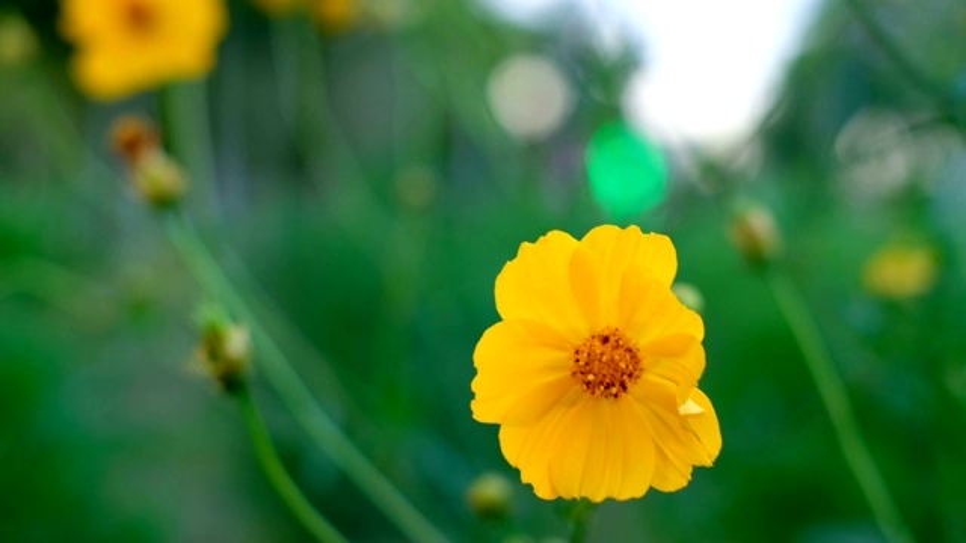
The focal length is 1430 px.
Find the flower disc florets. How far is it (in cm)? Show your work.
Location: (607, 364)
Opposite edges: (590, 394), (622, 334)
Span in the image = √((622 - 590)² + (394 - 334)²) = 68 px
Actual span ≈ 1.2 cm
Distance = focal length · actual span / span in the image = 1430 · 1.2 / 68 = 25.2 cm
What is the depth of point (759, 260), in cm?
37.1
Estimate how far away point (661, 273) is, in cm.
24.8
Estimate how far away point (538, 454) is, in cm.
25.1
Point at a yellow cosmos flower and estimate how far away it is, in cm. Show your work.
Location: (595, 368)
Opposite edges: (568, 236), (622, 498)
Span in the image = √((622 - 568)² + (498 - 236)²) = 268 px
Actual span ≈ 4.7 cm
Distance = focal length · actual span / span in the image = 1430 · 4.7 / 268 = 25.1 cm
